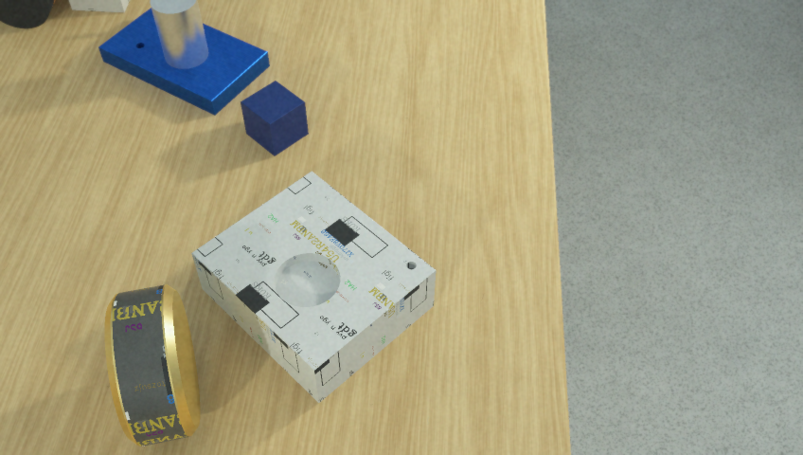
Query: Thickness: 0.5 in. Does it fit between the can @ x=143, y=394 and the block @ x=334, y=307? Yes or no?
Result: Yes.
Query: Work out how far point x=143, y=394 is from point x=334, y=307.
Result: 4.8 in.
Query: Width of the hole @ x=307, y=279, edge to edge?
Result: 1.6 in.
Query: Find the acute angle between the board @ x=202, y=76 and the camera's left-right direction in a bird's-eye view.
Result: 32°.
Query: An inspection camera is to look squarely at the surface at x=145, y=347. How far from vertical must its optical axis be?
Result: 21°.
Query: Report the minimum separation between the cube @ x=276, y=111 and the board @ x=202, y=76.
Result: 1.3 in.
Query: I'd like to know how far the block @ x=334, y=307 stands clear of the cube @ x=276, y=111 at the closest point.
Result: 2.4 in.
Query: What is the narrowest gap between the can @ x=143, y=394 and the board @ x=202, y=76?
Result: 7.9 in.
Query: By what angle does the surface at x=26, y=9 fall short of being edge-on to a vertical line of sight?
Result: 0°.
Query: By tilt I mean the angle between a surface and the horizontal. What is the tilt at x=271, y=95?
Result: 0°.
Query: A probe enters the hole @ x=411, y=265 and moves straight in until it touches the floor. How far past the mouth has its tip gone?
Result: 0.3 in.
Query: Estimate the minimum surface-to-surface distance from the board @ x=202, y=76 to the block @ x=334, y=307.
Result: 5.0 in.
